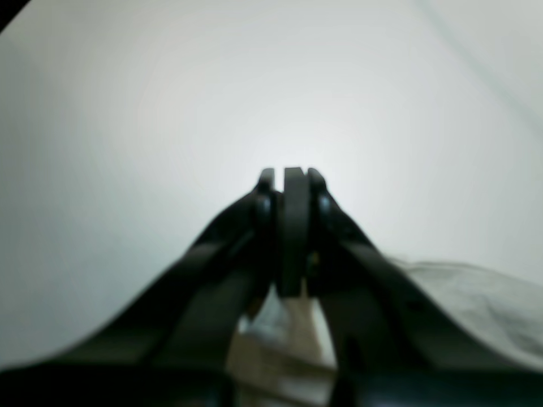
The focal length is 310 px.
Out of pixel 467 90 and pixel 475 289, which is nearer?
pixel 475 289

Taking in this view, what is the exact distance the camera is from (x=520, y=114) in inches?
9.07

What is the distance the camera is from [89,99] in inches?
8.34

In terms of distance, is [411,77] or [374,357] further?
[411,77]

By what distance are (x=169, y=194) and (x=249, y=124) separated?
7.1 cm

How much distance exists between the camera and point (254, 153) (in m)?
0.205

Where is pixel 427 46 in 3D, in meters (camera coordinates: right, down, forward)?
(0.129, -0.130, 0.249)

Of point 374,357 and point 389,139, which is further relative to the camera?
point 389,139

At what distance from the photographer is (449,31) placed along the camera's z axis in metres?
0.257

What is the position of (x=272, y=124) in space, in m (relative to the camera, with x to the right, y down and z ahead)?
(0.001, -0.054, 0.213)

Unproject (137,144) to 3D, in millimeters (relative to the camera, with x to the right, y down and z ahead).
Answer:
(-86, -38, 202)

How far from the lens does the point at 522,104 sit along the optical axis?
0.234m

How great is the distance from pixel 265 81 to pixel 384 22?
0.122 m

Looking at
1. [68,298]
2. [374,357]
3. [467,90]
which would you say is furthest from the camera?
[467,90]

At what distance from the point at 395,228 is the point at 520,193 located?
9.8 cm

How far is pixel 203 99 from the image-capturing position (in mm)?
217

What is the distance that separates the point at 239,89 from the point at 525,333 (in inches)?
9.37

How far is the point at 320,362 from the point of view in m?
0.160

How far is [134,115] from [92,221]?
76 mm

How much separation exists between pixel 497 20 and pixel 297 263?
315 mm

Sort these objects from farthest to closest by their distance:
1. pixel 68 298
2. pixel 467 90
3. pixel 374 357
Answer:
pixel 467 90, pixel 68 298, pixel 374 357

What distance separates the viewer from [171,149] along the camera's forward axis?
20.2 cm

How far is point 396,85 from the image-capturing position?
0.232 m
